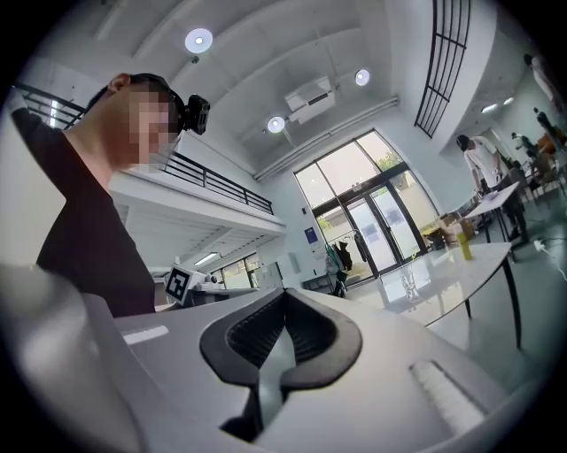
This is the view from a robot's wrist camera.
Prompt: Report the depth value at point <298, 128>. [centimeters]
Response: 432.1 cm

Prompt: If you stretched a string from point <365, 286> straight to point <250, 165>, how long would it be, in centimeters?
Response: 523.4 cm

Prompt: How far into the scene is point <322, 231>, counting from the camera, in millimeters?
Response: 4056 mm

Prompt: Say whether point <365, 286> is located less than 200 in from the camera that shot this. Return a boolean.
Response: true

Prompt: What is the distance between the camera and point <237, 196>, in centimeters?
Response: 325.8 cm

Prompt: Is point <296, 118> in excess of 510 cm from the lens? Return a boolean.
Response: false

